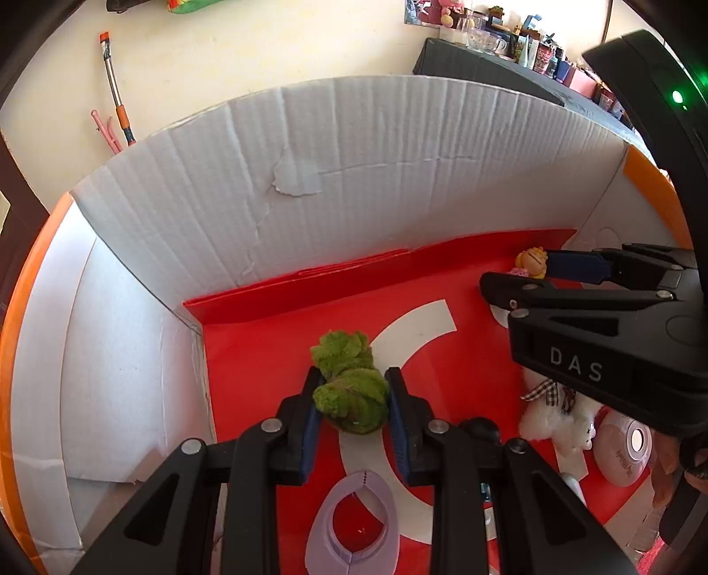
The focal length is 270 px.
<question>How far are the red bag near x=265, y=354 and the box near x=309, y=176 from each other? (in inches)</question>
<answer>3.5 in</answer>
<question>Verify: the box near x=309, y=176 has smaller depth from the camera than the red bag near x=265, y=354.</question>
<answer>Yes</answer>
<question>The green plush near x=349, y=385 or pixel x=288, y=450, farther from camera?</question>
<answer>The green plush near x=349, y=385</answer>
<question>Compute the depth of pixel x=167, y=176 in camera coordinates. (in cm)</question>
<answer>6.3 cm</answer>
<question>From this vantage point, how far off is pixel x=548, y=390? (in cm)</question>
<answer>10.8 cm</answer>
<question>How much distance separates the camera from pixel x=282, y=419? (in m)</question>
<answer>0.081 m</answer>
